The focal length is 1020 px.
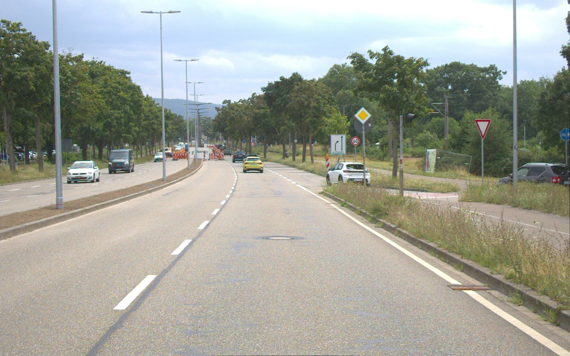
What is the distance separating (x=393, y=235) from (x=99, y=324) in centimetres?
1200

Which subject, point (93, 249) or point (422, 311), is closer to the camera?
point (422, 311)

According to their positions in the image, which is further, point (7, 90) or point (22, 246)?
point (7, 90)

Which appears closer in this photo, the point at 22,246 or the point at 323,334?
the point at 323,334

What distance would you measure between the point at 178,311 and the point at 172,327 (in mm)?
962

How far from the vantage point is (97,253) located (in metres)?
16.3

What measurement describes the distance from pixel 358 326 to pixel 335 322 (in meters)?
0.31

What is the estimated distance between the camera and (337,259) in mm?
15580

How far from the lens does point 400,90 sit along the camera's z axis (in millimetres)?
58771

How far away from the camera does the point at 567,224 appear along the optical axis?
68.7 ft

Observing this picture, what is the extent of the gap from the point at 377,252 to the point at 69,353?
9428mm

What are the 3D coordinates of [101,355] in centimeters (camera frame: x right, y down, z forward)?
(-140, 139, 786)

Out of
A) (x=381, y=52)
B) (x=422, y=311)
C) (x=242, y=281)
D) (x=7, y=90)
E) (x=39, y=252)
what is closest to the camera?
(x=422, y=311)

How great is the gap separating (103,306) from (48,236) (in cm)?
912

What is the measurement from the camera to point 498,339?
8.68 metres

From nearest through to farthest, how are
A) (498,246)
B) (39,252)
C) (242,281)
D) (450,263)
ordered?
(242,281), (498,246), (450,263), (39,252)

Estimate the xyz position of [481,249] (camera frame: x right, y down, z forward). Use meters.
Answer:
(2.79, 1.06, 14.33)

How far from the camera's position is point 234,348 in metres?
8.28

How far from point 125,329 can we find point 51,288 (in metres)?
3.06

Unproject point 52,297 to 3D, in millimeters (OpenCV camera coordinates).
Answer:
(-2534, 1342, 11173)

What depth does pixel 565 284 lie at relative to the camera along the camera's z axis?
1011 cm

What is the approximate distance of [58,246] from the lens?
685 inches

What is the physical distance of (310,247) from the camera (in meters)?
17.7
